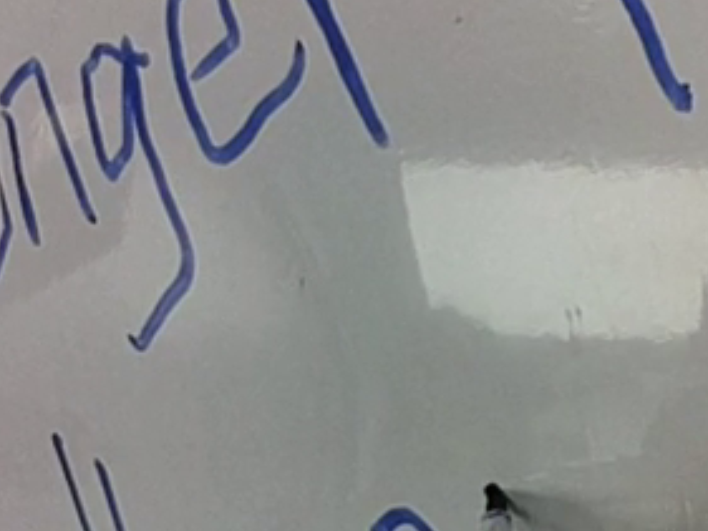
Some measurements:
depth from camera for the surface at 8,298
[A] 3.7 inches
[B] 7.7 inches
[B]

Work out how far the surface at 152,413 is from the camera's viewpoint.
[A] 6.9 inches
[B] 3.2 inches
[A]

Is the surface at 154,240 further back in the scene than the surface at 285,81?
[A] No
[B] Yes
[B]

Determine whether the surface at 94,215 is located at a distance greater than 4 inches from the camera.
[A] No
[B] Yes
[B]

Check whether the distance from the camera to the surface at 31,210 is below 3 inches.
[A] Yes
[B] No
[B]

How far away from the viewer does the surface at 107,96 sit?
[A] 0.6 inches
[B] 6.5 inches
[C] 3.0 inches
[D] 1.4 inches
[B]

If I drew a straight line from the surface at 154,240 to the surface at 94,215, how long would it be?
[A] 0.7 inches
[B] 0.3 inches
[A]

